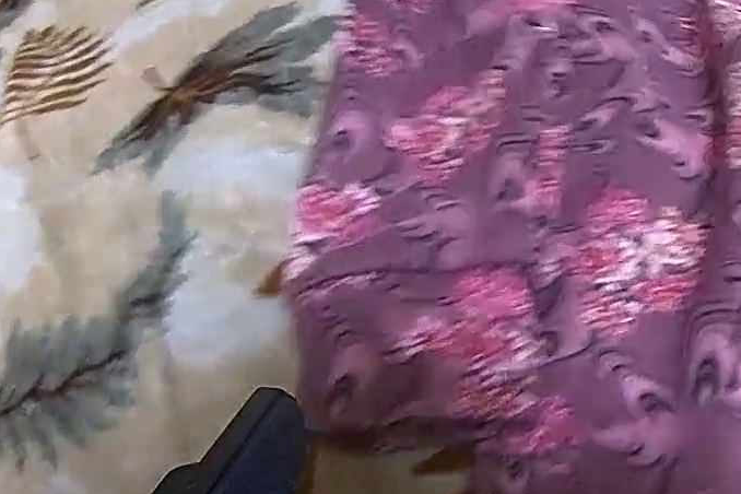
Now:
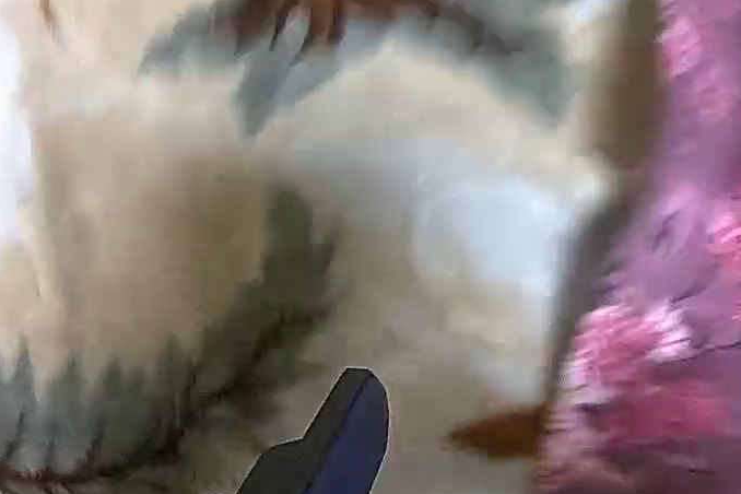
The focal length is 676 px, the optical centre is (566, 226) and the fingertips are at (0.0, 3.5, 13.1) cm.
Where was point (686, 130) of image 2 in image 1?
[355, 84]
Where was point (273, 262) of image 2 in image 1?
[164, 234]
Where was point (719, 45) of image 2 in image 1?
[399, 32]
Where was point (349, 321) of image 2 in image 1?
[201, 247]
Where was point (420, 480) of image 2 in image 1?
[242, 320]
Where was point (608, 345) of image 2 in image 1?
[312, 208]
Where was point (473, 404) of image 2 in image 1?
[263, 270]
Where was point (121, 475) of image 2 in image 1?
[102, 368]
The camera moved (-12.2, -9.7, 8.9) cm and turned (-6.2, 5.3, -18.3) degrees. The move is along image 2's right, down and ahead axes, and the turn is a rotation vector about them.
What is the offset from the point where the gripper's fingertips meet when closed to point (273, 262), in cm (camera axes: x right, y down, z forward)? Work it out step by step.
In image 1: (164, 234)
Lens distortion: too large to triangulate
Estimated depth ≈ 16.1 cm
Right of the camera ≈ -7.5 cm
Down from the camera ≈ 0.9 cm
Offset = (right, down, depth) - fingertips = (-7.5, 0.9, 16.1) - (0.0, 3.5, 13.1) = (-7.5, -2.6, 3.0) cm
Between the fingers? no
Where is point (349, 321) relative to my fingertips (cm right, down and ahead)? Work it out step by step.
In image 1: (201, 247)
Lens distortion: too large to triangulate
Estimated depth ≈ 15.7 cm
Right of the camera ≈ -5.3 cm
Down from the camera ≈ 2.3 cm
Offset = (right, down, depth) - fingertips = (-5.3, 2.3, 15.7) - (0.0, 3.5, 13.1) = (-5.3, -1.2, 2.6) cm
Between the fingers? no
